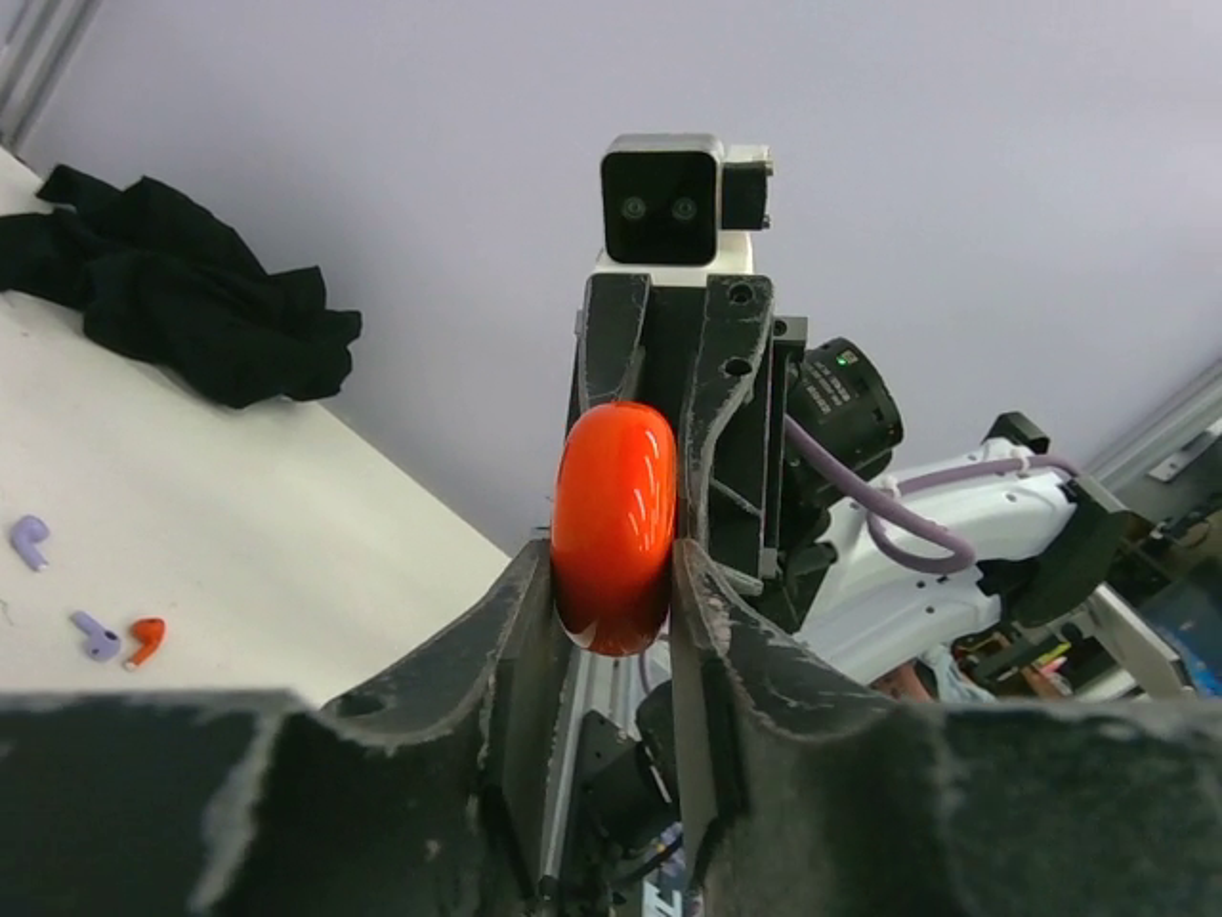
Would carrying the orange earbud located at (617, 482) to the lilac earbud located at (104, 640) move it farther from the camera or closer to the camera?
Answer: farther
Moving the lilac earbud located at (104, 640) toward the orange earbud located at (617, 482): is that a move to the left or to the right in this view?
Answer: right
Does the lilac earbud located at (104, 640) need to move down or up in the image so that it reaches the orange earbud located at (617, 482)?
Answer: up
